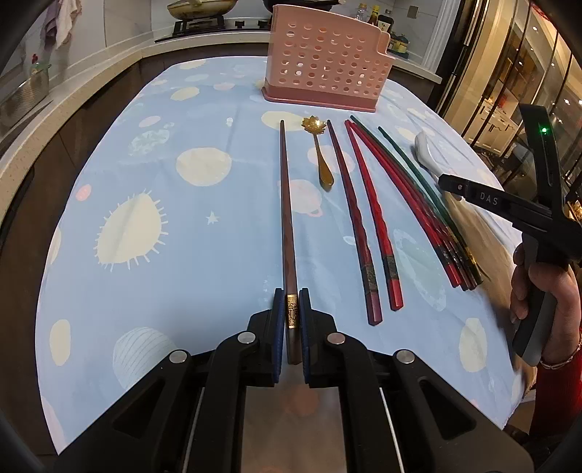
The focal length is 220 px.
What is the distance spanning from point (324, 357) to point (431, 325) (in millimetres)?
108

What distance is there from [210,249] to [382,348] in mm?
125

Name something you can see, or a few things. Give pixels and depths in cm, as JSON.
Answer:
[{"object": "planet-print tablecloth", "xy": [152, 203], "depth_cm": 14.9}, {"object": "pink perforated holder", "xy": [323, 61], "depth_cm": 22.7}, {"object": "brown chopstick", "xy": [286, 189], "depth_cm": 17.5}]

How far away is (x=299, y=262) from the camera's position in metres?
0.142

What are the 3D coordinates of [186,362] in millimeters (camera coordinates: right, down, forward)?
(-35, 42, 60)

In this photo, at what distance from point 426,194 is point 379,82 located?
20.1 centimetres

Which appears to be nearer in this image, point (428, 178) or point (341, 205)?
point (341, 205)

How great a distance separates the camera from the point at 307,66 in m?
0.231

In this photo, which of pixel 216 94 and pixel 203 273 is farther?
pixel 216 94

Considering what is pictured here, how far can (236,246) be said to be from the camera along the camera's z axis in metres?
0.142

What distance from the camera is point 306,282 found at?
0.135 metres

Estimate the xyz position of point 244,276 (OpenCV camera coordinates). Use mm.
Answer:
(-28, 24, 132)

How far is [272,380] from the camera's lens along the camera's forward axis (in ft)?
0.208

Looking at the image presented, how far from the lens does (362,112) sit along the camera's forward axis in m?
0.299

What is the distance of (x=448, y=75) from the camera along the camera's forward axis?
71.1 cm

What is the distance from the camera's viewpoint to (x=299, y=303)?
0.116m

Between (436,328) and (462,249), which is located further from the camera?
(462,249)

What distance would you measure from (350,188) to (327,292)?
9.3 centimetres
